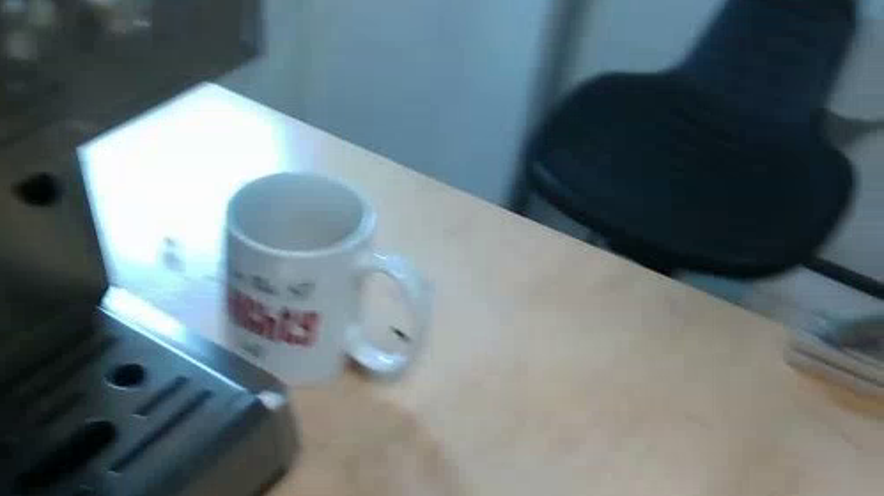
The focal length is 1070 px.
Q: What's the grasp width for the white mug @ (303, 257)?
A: approx. 10.1 cm
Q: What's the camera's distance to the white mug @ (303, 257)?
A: approx. 53.8 cm
